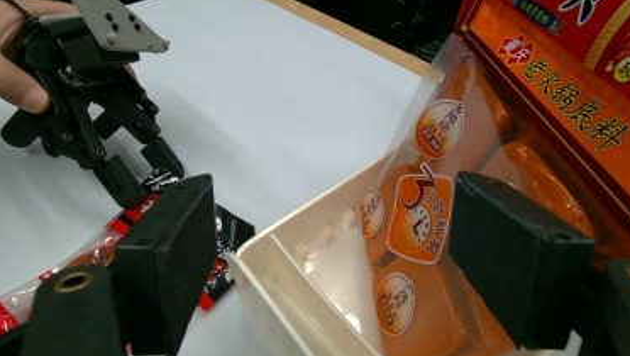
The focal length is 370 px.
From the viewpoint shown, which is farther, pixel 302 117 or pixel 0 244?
pixel 302 117

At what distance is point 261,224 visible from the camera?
0.974ft

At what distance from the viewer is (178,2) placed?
0.577 m

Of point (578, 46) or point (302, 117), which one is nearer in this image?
point (578, 46)

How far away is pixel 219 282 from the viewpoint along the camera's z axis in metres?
0.253

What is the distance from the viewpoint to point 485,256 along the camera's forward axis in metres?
0.086

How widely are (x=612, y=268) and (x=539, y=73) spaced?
12.2 cm

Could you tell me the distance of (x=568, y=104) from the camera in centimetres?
14.5

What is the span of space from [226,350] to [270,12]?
51.4 centimetres

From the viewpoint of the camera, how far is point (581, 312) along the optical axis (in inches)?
2.68

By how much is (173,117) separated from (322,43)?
25.2cm

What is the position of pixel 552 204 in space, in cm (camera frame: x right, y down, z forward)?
(8.7, 1.0, 13.7)

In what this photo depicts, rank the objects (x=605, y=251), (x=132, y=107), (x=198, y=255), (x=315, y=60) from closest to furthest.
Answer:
(x=198, y=255), (x=605, y=251), (x=132, y=107), (x=315, y=60)

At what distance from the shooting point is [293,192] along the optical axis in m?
0.324

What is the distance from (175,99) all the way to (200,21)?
0.201 meters

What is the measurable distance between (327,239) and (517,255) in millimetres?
208

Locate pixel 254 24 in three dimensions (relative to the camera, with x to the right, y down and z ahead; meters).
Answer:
(-0.091, -0.231, 0.545)

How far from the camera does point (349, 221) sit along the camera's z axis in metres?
0.289

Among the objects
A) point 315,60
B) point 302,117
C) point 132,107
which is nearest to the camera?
point 132,107

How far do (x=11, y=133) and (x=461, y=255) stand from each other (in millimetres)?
355

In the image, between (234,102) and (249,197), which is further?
(234,102)

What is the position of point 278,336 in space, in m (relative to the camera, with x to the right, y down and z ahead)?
(-0.018, 0.076, 0.177)

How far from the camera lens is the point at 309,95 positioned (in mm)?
430
